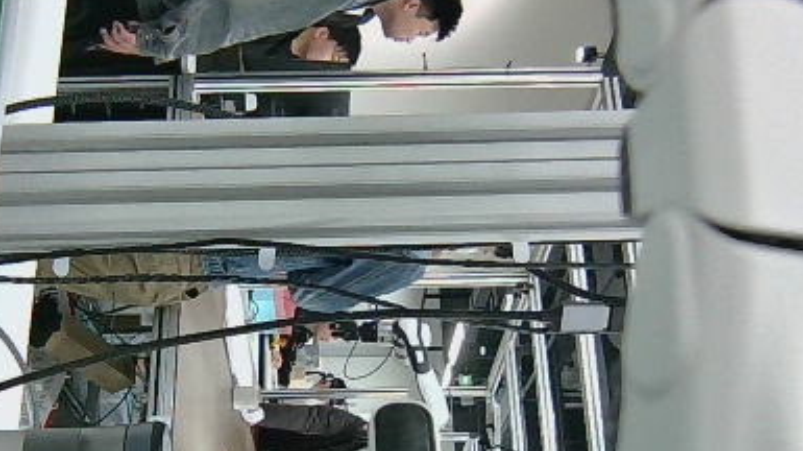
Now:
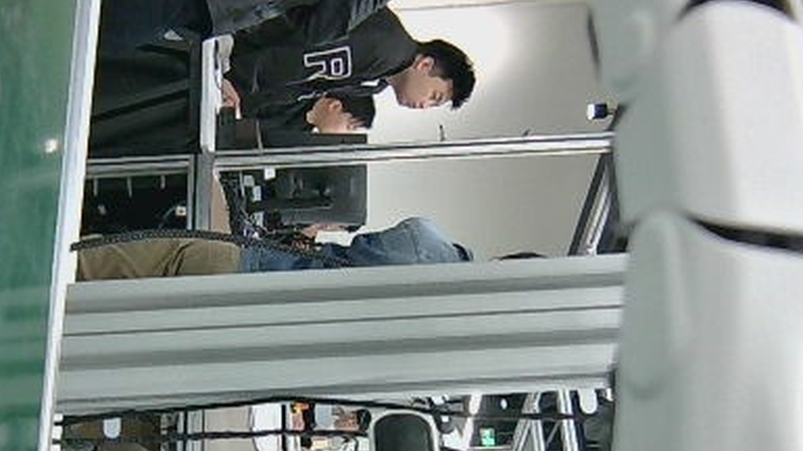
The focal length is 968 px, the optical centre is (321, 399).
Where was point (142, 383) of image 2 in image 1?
[86, 220]
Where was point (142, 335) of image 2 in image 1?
[92, 174]
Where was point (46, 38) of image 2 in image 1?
out of view
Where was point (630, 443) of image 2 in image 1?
on the gripper
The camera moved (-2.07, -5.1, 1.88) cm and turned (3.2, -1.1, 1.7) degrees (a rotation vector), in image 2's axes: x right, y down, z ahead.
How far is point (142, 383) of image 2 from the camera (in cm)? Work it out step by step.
In image 1: (86, 220)
Lens distortion: small
Without the rotation = (86, 220) rotated by (-3.2, 1.1, -1.7) degrees = (103, 283)
Parallax in y = 283 - 383 = -100 px
Pixels from centre = 283 - 399 = -116 px
Depth = (focal length * move down - pixels from centre * move ahead) / parallax = (968 * (-5.1) - (-116) * 1.88) / (-100) = (-4936.8 - (-218.08)) / (-100) = -4718.72 / (-100) = 47.2 cm
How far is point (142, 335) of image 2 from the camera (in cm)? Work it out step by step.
In image 1: (92, 174)
Lens distortion: small
Without the rotation = (92, 174) rotated by (-3.2, 1.1, -1.7) degrees = (108, 238)
Parallax in y = 238 - 335 = -97 px
Pixels from centre = 238 - 399 = -161 px
Depth = (focal length * move down - pixels from centre * move ahead) / parallax = (968 * (-5.1) - (-161) * 1.88) / (-97) = (-4936.8 - (-302.68)) / (-97) = -4634.12 / (-97) = 47.8 cm
